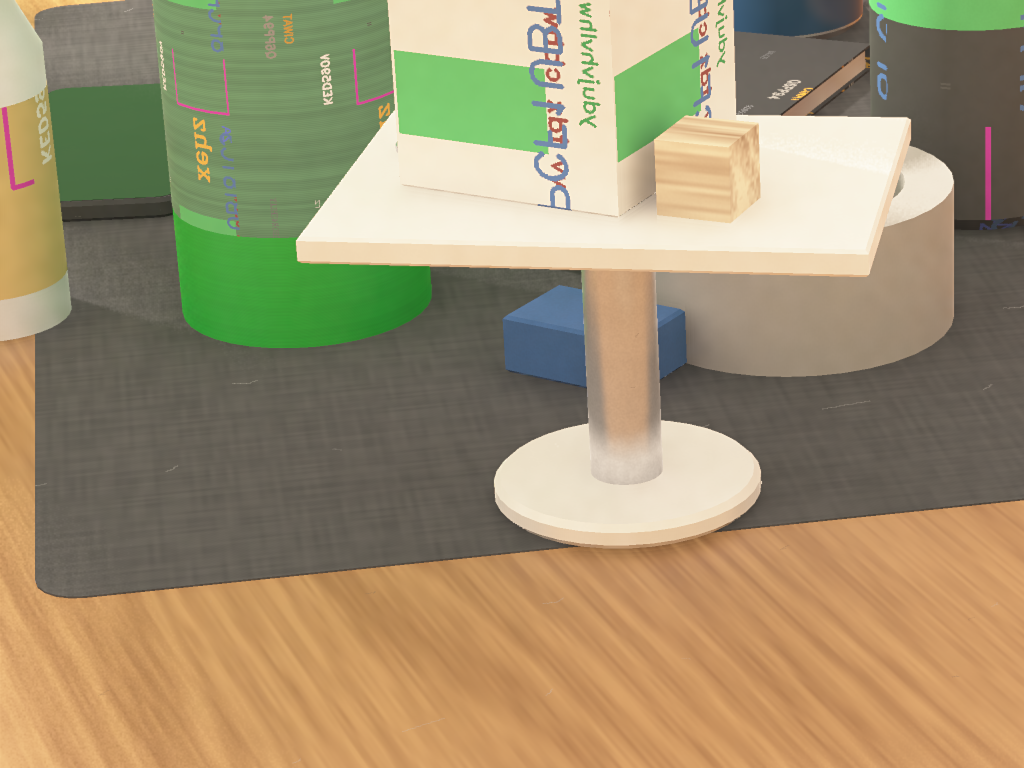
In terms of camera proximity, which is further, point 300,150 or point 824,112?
point 824,112

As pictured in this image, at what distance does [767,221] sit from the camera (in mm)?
948

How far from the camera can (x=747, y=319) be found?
3.623 ft

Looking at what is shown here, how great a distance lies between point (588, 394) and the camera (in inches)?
39.96

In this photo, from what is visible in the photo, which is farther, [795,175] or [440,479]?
[440,479]

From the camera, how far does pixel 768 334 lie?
1.104 meters

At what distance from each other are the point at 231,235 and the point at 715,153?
0.253m

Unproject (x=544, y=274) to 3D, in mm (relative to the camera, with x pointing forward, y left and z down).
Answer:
(1207, -12, -39)

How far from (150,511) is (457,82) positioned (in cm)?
17.2

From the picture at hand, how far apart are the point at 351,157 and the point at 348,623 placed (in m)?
0.226

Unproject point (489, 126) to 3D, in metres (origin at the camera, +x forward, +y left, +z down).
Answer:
(0.968, 0.006, -0.073)

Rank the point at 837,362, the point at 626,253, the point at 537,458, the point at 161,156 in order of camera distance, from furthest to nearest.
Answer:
the point at 161,156
the point at 837,362
the point at 537,458
the point at 626,253

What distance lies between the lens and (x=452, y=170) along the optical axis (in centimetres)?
98.0

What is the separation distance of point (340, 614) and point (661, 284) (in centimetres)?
20.9

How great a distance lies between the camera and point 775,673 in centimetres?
91.9

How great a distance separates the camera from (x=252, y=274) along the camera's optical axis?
114.7 centimetres

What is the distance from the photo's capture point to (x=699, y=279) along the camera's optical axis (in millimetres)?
1108
